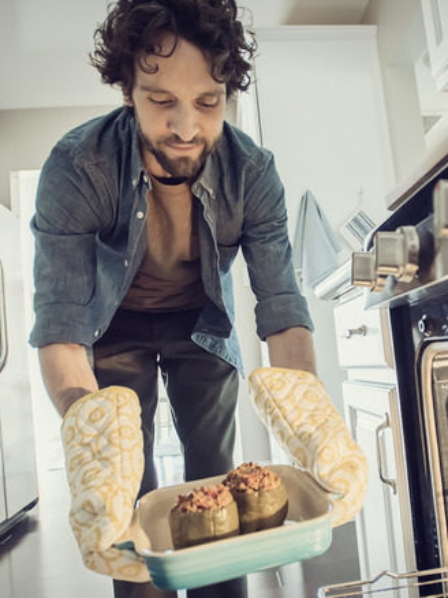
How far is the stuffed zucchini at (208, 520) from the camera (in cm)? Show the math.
Opposite edges: (168, 524), (237, 507)
Real span ≈ 9.1 cm
Span in the image = sqrt((237 - 168)^2 + (524 - 507)^2) = 71 px
Focal length ≈ 520 px
Distance = focal length * real span / span in the image = 520 * 9.1 / 71 = 66.6 cm
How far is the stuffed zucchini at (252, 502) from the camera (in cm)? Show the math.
Opposite edges: (244, 463), (267, 529)
Real span ≈ 9.7 cm
Span in the image = sqrt((267 - 244)^2 + (529 - 463)^2) = 70 px
Distance = focal length * real span / span in the image = 520 * 9.7 / 70 = 72.1 cm
